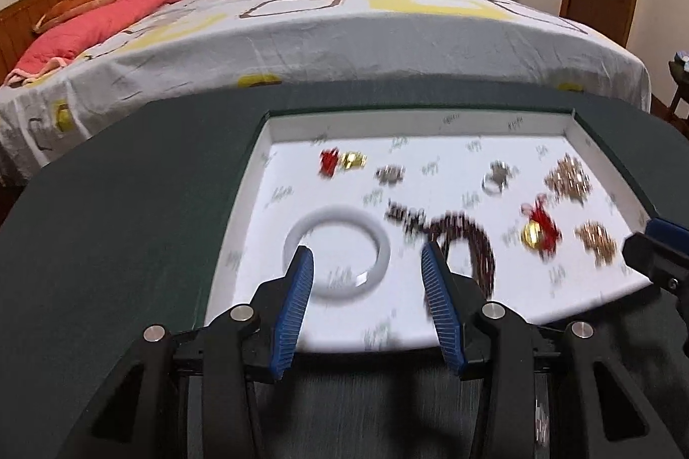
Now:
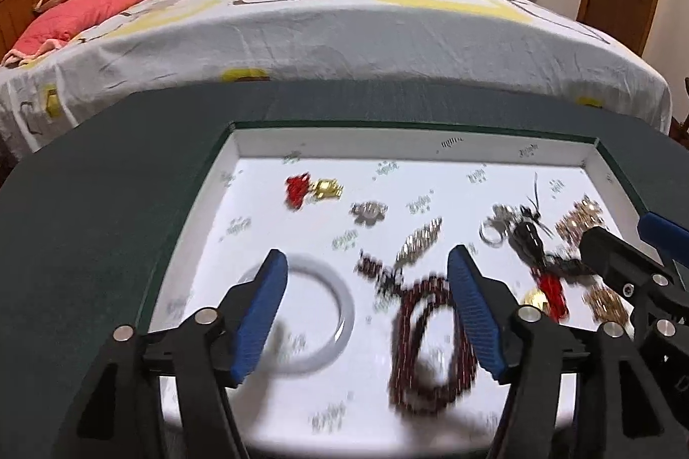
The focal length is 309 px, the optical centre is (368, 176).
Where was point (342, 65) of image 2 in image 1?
[347, 68]
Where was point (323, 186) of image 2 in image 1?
[350, 157]
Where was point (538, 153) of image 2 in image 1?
[524, 125]
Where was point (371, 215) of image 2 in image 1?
[392, 176]
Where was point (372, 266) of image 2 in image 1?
[398, 212]
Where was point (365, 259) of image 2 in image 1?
[393, 206]
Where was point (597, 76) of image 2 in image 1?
[576, 63]
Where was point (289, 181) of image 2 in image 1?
[322, 154]
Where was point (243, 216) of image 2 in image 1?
[284, 186]
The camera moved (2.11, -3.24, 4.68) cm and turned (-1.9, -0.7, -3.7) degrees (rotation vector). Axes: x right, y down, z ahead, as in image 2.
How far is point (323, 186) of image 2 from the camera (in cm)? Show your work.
Same point in image 1: (350, 157)
Lens distortion: small
Without the rotation = (350, 157) rotated by (1.9, 0.7, 3.7) degrees = (355, 146)
Parallax in y = 146 - 186 = -40 px
Pixels from centre = 146 - 176 = -30 px
Depth = (focal length * move down - pixels from centre * move ahead) / parallax = (309 * (-3.24) - (-30) * 4.68) / (-40) = (-1001.16 - (-140.4)) / (-40) = -860.76 / (-40) = 21.5 cm
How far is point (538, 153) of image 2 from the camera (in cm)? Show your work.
Same point in image 1: (524, 125)
Lens distortion: too large to triangulate
Depth by eye ≈ 24.4 cm
